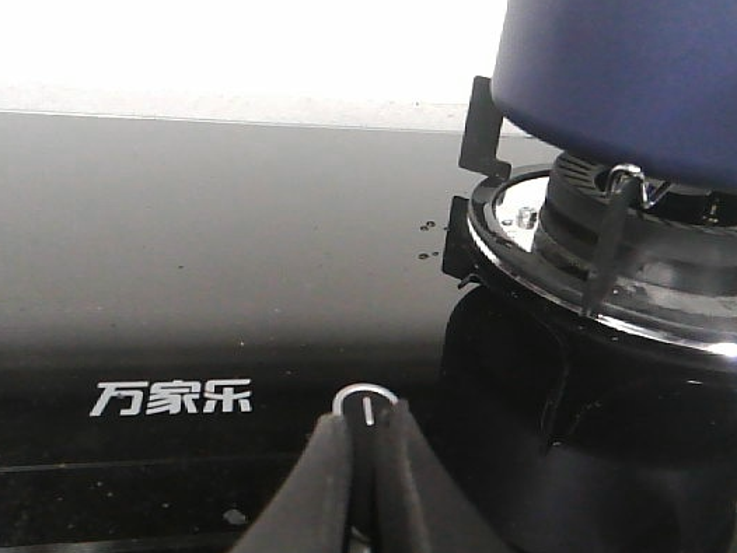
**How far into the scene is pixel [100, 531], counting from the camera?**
approximately 0.167 metres

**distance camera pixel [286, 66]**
approximately 0.524 metres

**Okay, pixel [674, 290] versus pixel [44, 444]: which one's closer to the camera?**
pixel [44, 444]

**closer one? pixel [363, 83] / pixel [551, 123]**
pixel [551, 123]

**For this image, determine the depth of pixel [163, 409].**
approximately 0.213 metres

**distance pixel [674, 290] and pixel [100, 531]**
approximately 0.212 metres

